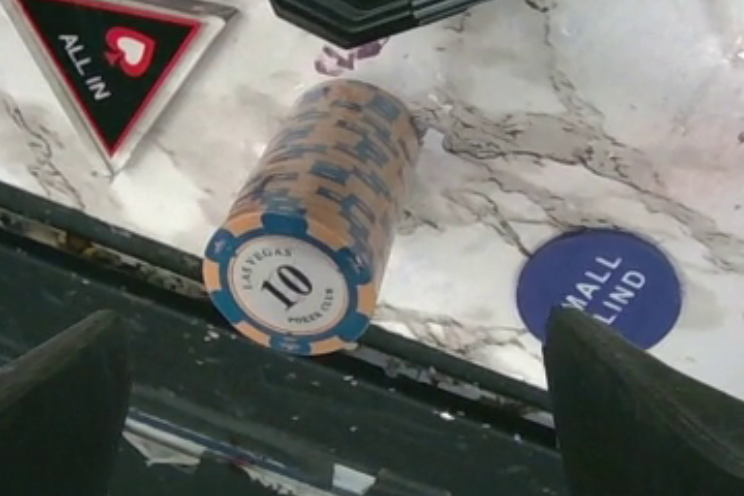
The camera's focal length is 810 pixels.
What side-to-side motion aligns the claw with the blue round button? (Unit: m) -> About 0.075m to the right.
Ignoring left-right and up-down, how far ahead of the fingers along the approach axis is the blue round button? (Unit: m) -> Estimated 0.061m.
